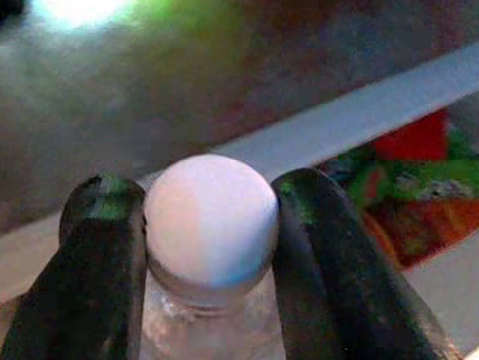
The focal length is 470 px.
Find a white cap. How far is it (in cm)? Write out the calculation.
Position in the image: (209, 208)
Edges: (211, 156), (211, 291)
Apparent span = 291 − 156 = 135 px
Actual span ≈ 2.6 cm
Depth = focal length × actual span ÷ apparent span = 470 × 2.6 ÷ 135 = 9.1 cm
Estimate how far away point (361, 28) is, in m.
0.38
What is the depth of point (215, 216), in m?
0.09
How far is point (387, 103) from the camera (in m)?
0.32
